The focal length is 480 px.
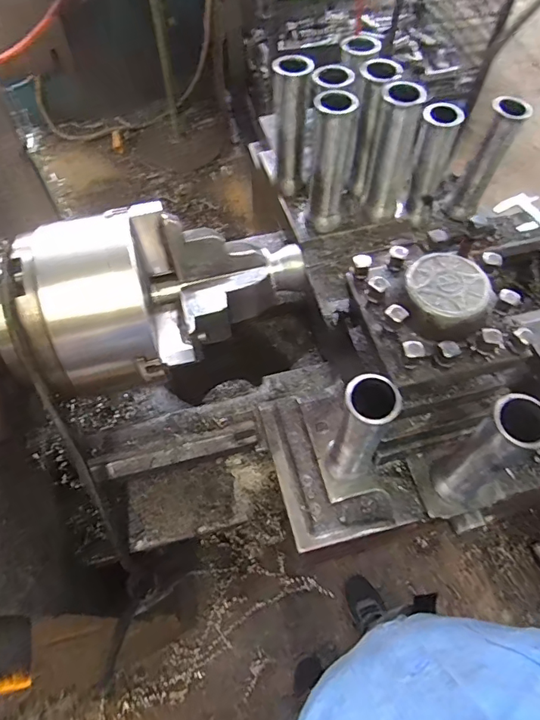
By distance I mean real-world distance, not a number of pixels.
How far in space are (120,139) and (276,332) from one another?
1793 millimetres

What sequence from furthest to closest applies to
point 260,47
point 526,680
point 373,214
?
point 260,47 → point 373,214 → point 526,680

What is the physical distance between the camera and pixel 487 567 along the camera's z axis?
1.328 metres

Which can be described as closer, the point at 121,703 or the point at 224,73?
the point at 121,703

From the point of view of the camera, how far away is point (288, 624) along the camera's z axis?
128.3 centimetres

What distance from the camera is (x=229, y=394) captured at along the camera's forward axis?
51.93 inches

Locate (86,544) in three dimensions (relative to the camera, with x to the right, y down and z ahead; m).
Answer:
(-0.249, 0.250, 0.647)

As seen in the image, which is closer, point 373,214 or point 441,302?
point 441,302

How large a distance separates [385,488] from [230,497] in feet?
0.739

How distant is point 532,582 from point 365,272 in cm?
120.4

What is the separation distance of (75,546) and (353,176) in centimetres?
67.1

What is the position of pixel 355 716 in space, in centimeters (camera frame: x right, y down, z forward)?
(5.6, 23.3, 31.3)

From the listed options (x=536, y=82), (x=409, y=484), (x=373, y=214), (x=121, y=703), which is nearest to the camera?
(x=409, y=484)

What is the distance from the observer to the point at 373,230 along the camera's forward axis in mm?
734

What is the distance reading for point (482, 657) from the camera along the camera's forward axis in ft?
1.026

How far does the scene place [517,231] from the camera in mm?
839

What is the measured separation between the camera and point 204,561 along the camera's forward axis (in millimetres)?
1342

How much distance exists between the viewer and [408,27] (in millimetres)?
2168

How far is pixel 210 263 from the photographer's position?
21.65 inches

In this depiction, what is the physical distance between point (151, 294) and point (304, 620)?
1.090 meters

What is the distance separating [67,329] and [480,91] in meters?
2.255

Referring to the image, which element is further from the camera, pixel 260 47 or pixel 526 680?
pixel 260 47

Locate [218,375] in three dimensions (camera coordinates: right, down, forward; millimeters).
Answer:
(-117, 36, 1084)
